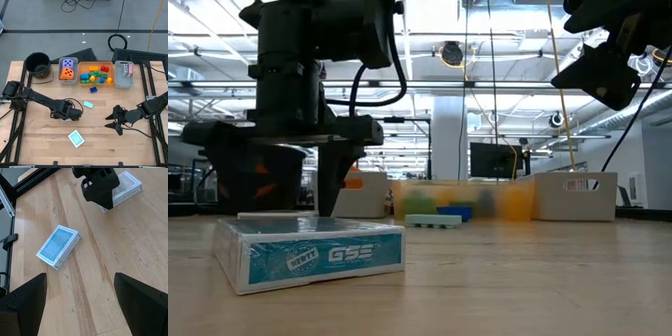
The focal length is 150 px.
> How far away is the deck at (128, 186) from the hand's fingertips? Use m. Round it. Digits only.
0.28
